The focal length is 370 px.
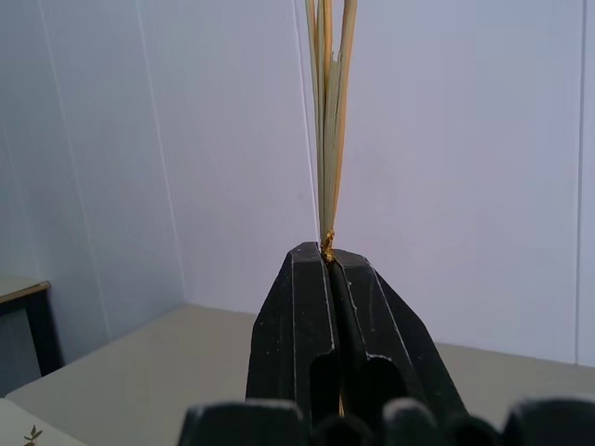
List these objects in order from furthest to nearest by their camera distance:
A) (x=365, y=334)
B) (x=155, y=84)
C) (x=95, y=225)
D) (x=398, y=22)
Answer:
(x=95, y=225), (x=155, y=84), (x=398, y=22), (x=365, y=334)

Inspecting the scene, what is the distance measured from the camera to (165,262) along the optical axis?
2.870ft

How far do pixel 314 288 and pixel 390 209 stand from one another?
52.8 centimetres

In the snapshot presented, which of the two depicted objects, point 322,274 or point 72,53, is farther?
point 72,53

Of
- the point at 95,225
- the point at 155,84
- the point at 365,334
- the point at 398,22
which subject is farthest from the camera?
the point at 95,225

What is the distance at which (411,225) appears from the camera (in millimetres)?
566

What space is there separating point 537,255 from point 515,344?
0.14 meters

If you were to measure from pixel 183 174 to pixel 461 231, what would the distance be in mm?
561

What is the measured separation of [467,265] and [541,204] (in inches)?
4.99

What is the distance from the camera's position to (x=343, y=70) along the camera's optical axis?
0.286 feet

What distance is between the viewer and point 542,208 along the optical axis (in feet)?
1.57

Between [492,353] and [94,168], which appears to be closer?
[492,353]

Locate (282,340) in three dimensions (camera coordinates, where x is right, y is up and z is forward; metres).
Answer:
(-0.002, -0.020, 0.061)

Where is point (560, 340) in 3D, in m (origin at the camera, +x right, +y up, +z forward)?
(0.366, -0.161, 0.496)

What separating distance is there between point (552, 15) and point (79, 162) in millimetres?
1021

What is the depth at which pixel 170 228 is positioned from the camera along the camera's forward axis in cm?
84.7

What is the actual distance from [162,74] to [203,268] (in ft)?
1.39

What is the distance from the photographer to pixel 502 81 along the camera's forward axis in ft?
1.54

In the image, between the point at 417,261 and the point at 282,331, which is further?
the point at 417,261

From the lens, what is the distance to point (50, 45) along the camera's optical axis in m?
0.92

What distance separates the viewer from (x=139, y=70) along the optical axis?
0.80 m

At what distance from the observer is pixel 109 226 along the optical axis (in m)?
0.95

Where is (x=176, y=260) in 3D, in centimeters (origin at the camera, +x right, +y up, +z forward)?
(-27.1, -8.9, 85.7)
